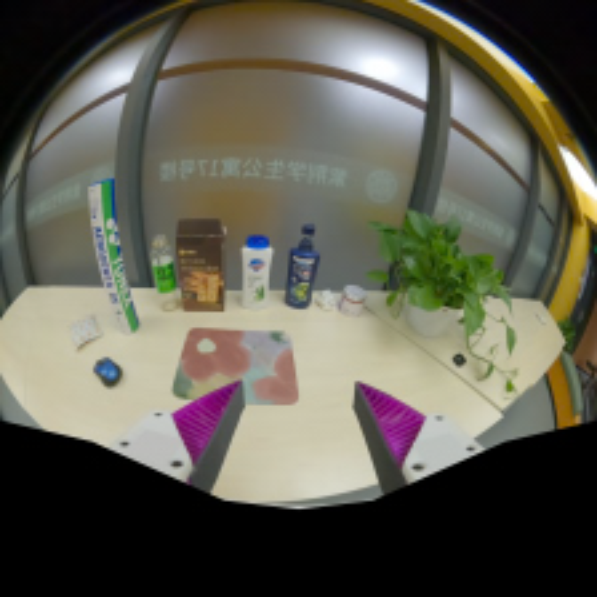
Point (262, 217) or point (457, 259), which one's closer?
Looks like point (457, 259).
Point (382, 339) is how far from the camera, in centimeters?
61.3 centimetres from the camera.
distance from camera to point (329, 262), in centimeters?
Looks like 83.3 centimetres.
